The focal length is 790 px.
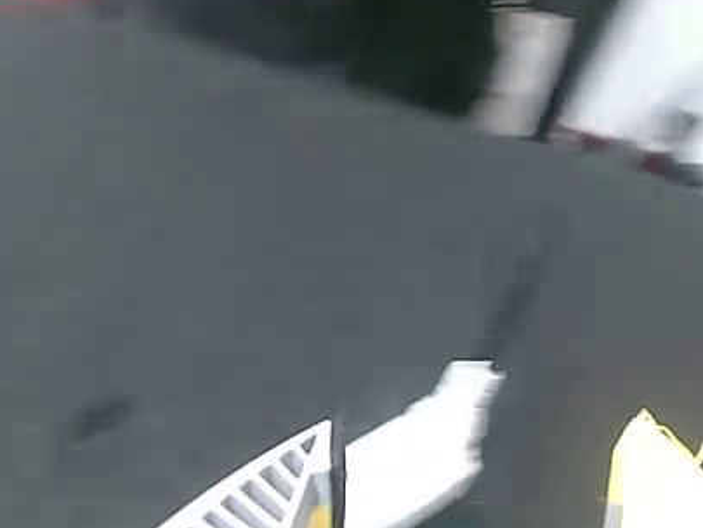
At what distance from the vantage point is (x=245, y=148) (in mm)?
423

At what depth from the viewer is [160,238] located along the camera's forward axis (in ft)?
1.191

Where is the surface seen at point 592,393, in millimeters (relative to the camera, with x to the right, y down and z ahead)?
(110, 59, 355)

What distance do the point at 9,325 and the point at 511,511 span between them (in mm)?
208

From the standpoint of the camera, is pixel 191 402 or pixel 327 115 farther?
pixel 327 115

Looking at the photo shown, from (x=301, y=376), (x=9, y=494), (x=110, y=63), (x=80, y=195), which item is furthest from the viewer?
(x=110, y=63)

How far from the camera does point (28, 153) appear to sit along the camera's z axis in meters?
0.384

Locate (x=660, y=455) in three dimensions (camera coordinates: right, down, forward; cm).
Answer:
(4.4, 2.7, 11.1)

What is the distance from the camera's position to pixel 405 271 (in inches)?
15.11

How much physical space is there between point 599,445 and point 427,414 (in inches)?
3.84

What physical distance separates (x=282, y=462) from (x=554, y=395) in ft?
0.851

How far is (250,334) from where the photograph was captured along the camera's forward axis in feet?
1.101

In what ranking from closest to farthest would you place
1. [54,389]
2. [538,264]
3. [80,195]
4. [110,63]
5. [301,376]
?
[54,389], [301,376], [80,195], [538,264], [110,63]

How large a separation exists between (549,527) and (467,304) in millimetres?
115

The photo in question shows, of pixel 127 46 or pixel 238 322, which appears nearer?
pixel 238 322

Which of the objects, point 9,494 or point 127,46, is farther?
point 127,46

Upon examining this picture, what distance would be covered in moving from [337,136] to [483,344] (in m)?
0.157

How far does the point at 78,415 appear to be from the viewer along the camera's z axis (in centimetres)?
29.1

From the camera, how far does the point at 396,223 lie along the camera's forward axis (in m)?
0.408

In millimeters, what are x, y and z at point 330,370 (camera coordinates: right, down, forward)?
(-9, 45, 331)

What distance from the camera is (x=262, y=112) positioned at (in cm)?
44.9

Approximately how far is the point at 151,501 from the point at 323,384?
84 millimetres

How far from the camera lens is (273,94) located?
0.465m
